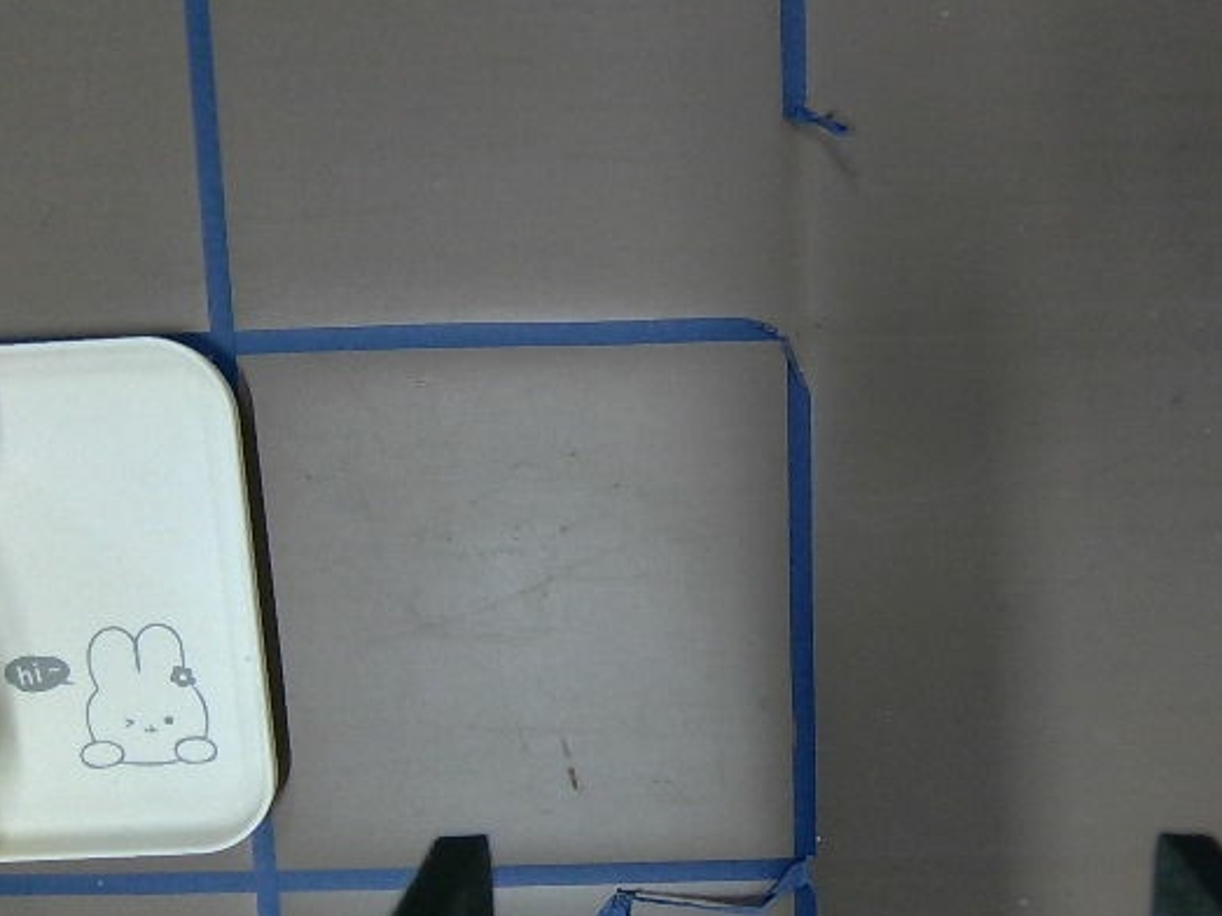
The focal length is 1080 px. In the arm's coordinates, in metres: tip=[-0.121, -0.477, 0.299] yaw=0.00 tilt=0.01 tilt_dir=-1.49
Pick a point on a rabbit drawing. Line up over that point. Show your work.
Rabbit drawing: pixel (139, 697)
Spot straight below the gripper: (777, 518)
Error right in the picture: about -0.280 m
Error up in the picture: about -0.075 m
Picture right, in the arm's axes = (cos(yaw), sin(yaw)) = (cos(0.00), sin(0.00)) = (1.000, 0.000)
Picture up, in the arm's axes = (-sin(yaw), cos(yaw)) = (0.000, 1.000)
Move = error right * picture right + error up * picture up = -0.280 * (1.000, 0.000) + (-0.075) * (0.000, 1.000) = (-0.280, -0.075) m
Goal = tip + move = (-0.121, -0.477) + (-0.280, -0.075) = (-0.401, -0.552) m
Distance to move = sqrt((-0.280)^2 + (-0.075)^2) = 0.290 m
Lined up to begin with (within 0.02 m)? 0.290 >= 0.02, so no
